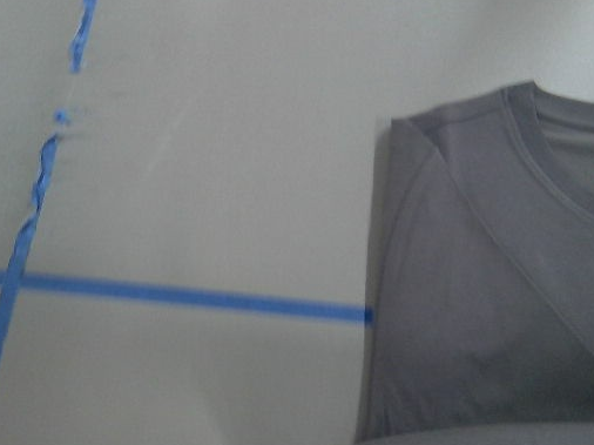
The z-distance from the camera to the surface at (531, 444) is 221 millimeters.
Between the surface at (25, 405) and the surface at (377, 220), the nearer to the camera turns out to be the surface at (25, 405).
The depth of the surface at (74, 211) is 336 millimeters.
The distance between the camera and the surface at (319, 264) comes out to 333 millimeters.
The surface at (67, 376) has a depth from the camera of 298 millimeters.
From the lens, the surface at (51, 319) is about 309 millimeters away.
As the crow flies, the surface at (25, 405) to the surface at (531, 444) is 254 millimeters.
